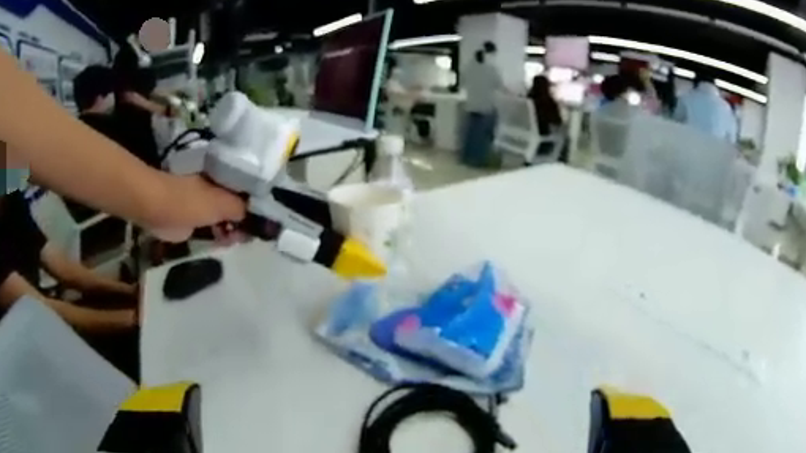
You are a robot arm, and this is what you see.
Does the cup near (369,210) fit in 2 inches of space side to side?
No.
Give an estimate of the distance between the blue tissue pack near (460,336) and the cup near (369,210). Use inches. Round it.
5
